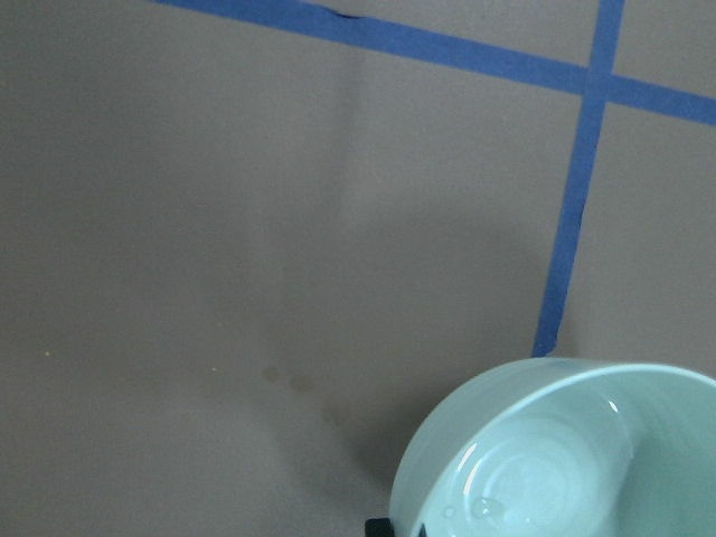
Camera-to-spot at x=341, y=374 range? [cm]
approx. 18.5 cm
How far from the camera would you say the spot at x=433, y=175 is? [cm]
approx. 17.9 cm
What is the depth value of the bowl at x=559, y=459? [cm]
approx. 19.3 cm
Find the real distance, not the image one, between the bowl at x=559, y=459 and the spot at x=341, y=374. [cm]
approx. 8.8 cm
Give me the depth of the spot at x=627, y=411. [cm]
approx. 19.0 cm
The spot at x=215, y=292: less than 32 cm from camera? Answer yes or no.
yes
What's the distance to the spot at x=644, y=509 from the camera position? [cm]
approx. 19.2 cm
